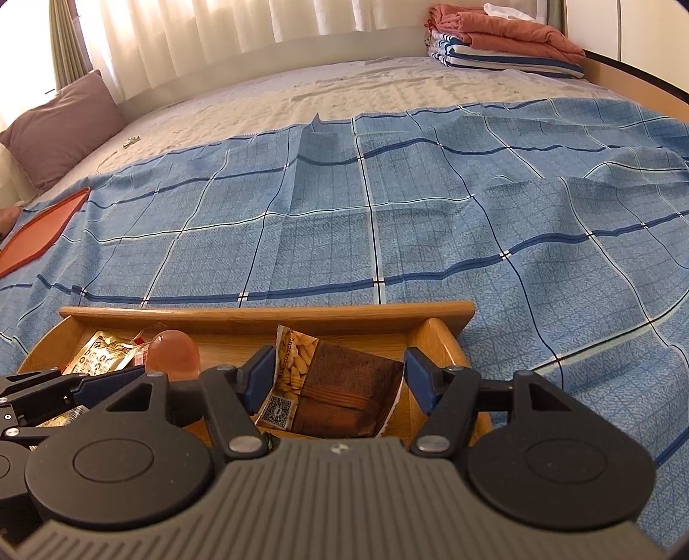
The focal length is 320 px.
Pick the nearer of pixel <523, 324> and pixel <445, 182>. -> Checking pixel <523, 324> against pixel <445, 182>, the one with less depth is pixel <523, 324>.
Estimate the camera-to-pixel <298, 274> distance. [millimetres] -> From the lens, pixel <298, 274> is about 260 mm away.
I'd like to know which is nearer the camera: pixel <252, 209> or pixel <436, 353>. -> Out of pixel <252, 209> and pixel <436, 353>, closest to the camera is pixel <436, 353>.
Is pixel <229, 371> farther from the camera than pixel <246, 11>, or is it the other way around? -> Of pixel <229, 371> and pixel <246, 11>, the camera is farther from pixel <246, 11>.
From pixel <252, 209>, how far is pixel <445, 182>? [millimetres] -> The segment joining pixel <252, 209> and pixel <445, 182> has a length of 211 mm.
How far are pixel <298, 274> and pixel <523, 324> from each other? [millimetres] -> The direct distance between pixel <298, 274> and pixel <523, 324> works out to 175 mm.
